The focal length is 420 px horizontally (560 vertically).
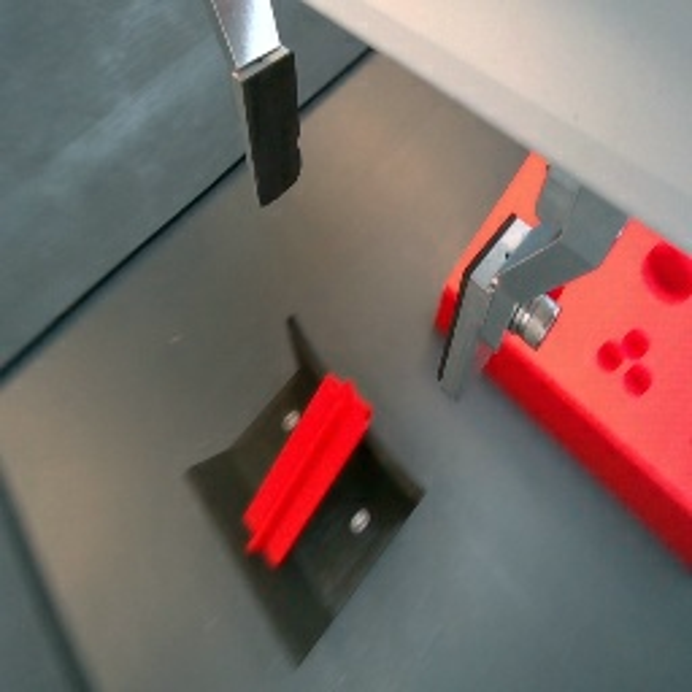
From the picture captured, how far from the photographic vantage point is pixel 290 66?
5.50 inches

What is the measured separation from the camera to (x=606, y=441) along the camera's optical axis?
0.911ft

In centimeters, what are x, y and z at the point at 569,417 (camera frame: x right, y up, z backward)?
(16.1, -3.8, -29.3)

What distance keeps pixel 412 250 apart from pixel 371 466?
154mm

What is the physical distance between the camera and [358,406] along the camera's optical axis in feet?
0.823

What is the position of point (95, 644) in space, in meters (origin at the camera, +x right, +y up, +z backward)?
(-0.168, -0.156, -0.290)

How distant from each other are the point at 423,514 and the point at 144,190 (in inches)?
12.36

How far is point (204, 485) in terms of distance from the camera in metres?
0.287

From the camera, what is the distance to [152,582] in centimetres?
30.1

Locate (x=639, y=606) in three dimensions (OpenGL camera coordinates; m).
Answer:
(0.206, -0.134, -0.285)

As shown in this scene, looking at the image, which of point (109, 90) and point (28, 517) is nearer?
point (28, 517)

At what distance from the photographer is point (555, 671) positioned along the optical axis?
276mm

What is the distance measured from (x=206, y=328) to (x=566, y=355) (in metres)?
0.279

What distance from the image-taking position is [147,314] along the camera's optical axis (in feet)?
1.200

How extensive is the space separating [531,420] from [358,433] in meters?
0.160

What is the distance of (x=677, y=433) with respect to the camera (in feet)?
0.886

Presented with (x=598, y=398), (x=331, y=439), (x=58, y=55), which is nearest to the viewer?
(x=331, y=439)

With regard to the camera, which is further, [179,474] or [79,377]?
[79,377]

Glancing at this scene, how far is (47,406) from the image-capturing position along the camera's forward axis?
0.343 metres

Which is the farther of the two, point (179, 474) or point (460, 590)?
point (179, 474)

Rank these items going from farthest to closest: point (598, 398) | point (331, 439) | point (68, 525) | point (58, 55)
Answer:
point (58, 55), point (68, 525), point (598, 398), point (331, 439)

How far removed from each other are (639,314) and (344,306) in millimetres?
218

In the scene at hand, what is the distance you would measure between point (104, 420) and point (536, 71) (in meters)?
0.358
